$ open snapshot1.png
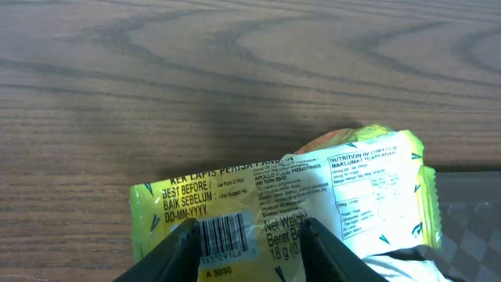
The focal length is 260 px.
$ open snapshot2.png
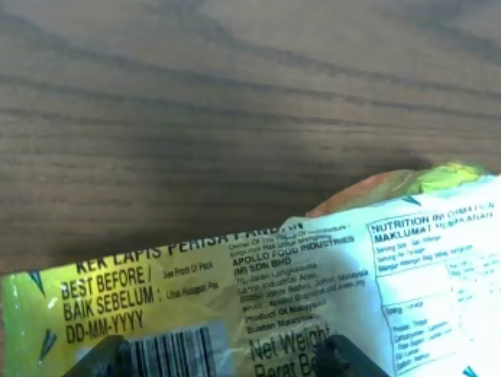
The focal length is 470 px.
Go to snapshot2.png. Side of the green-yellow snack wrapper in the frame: right.
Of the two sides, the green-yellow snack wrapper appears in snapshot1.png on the right.
